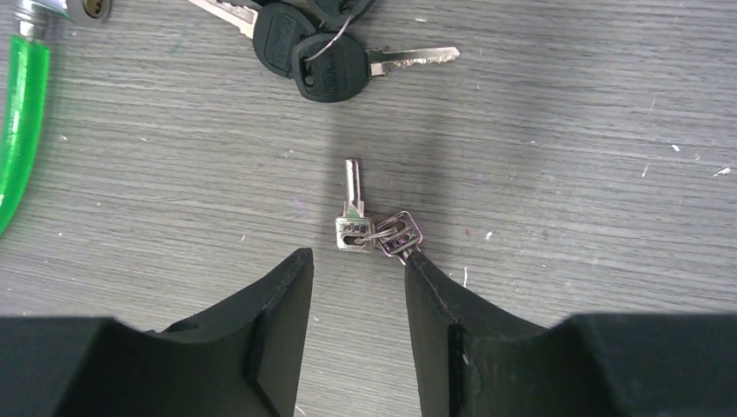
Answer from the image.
[request] In this picture, how far from the camera is point column 133, row 80?
[reply] Approx. 0.170 metres.
[request] If I drew a straight line from point column 180, row 249 to point column 133, row 80, how long would it be?
[reply] Approx. 0.082 metres.
[request] Where along the depth axis is point column 188, row 372, counting from the camera?
[reply] Approx. 0.049 metres.
[request] Point column 46, row 309 is how far from the camera?
[reply] Approx. 0.214 metres.
[request] Estimate depth: point column 133, row 234.
[reply] Approx. 0.191 metres.
[request] Which sits in front relative to the camera, point column 493, row 55 or point column 180, row 249?
[reply] Point column 493, row 55.
